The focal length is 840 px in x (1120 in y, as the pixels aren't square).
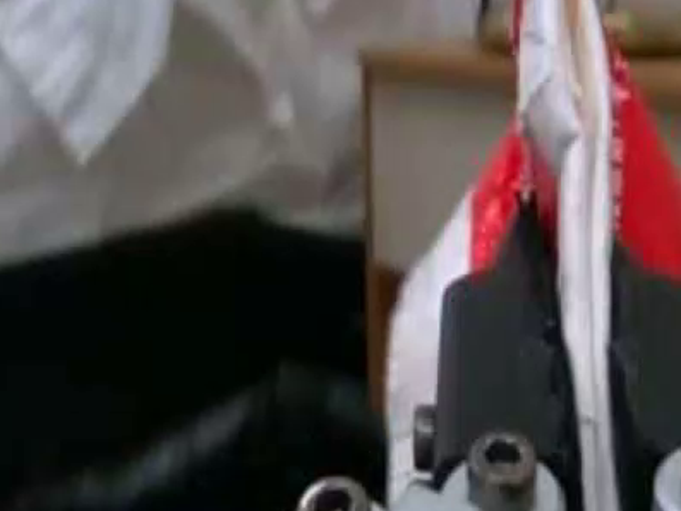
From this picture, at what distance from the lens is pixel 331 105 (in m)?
0.93

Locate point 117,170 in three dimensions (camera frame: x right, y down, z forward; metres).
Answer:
(-0.181, -0.053, 0.740)

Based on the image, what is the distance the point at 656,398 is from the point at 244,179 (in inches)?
28.51

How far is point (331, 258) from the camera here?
3.254 feet

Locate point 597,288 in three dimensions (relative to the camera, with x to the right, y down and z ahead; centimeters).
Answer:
(3.6, 0.4, 11.4)

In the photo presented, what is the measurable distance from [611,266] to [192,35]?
630 millimetres

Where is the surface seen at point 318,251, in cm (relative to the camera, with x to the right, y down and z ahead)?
(-2.2, -0.3, 97.9)

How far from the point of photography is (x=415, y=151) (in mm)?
814

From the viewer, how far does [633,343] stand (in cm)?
10.5

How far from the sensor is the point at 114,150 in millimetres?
732

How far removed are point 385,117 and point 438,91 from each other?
8.0 centimetres

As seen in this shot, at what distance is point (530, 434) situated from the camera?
0.323 ft

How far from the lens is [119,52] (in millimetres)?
682

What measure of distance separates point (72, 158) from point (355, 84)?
339mm

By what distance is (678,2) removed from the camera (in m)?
0.95

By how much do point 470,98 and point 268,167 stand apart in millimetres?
202

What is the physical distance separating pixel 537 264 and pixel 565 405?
0.079 feet

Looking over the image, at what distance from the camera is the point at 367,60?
0.84 meters
